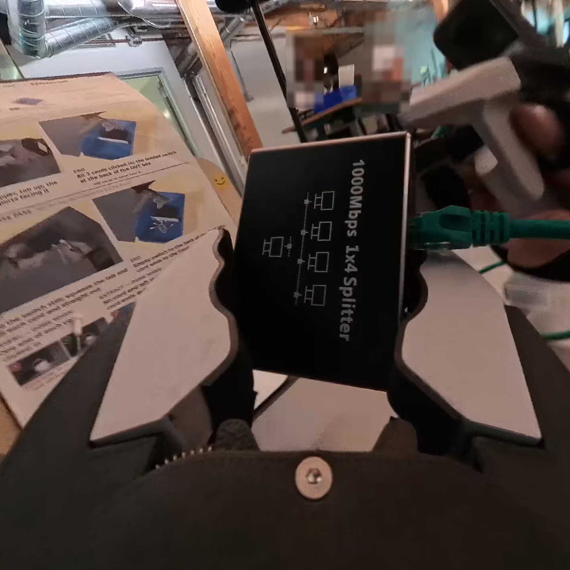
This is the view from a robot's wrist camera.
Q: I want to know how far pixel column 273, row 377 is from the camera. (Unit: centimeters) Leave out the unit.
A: 50.2
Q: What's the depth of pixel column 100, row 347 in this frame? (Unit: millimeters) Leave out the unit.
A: 84
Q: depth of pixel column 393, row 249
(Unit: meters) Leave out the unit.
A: 0.097
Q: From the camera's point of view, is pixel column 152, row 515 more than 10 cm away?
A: No
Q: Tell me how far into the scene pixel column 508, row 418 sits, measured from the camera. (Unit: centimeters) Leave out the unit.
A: 5.9
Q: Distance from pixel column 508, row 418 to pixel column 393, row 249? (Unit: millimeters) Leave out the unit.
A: 53
